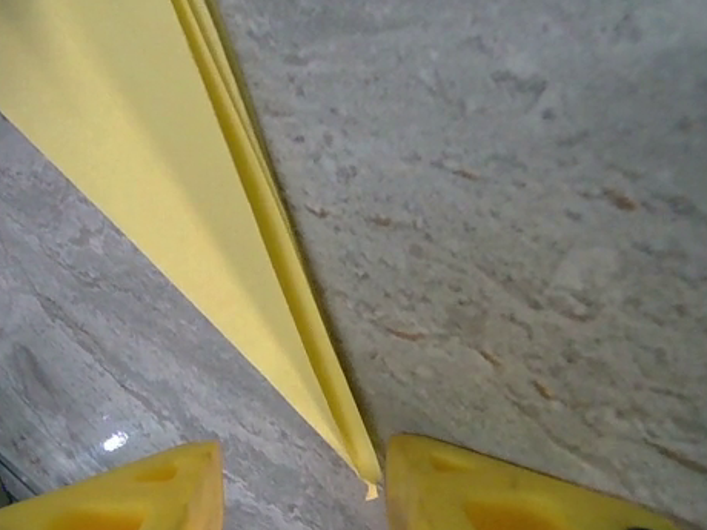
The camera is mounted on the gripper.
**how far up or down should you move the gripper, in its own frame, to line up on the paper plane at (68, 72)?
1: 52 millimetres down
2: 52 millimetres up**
2

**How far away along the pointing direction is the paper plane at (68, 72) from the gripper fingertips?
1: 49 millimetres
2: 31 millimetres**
1

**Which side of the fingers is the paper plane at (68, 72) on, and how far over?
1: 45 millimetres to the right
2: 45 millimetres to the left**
2

